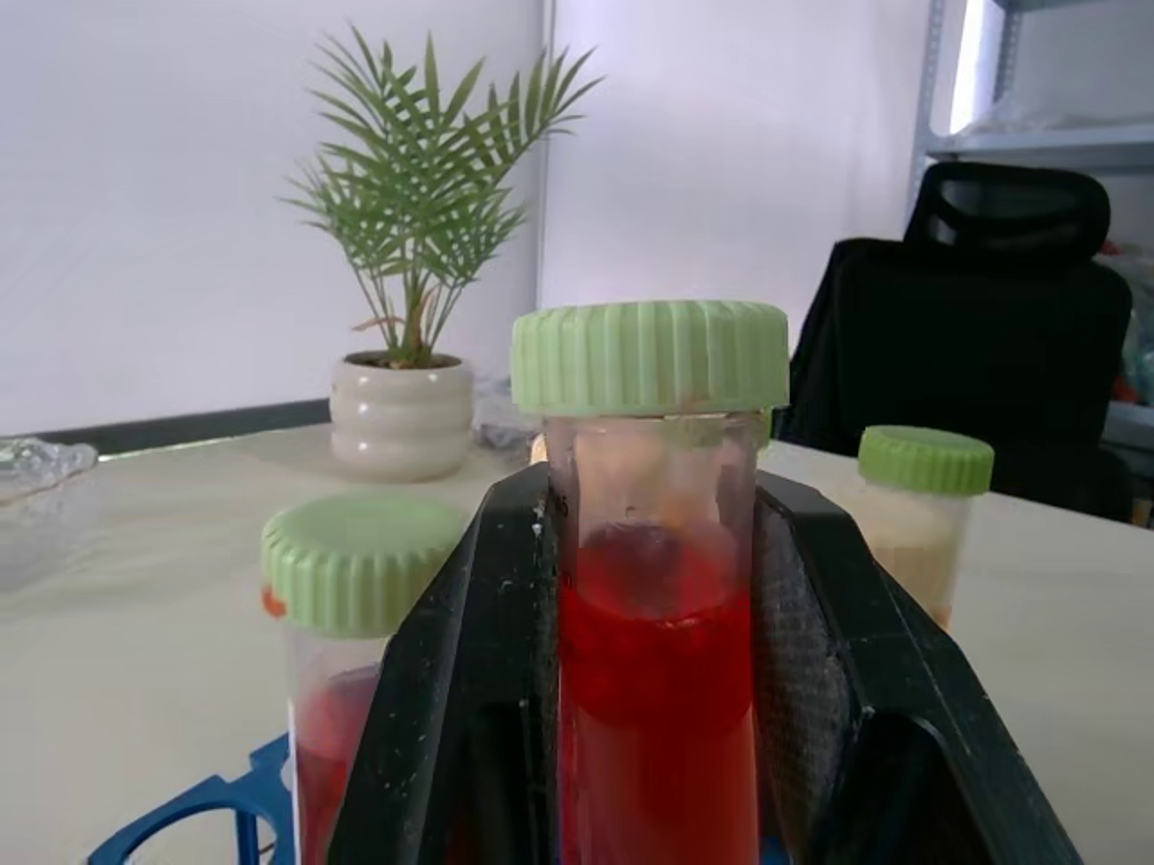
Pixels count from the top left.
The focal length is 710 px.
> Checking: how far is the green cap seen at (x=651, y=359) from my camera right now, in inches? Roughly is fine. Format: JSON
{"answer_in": 3}
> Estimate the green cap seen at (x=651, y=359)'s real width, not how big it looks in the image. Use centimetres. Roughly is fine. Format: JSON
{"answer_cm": 1}
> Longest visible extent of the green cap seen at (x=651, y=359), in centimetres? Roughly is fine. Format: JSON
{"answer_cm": 3}
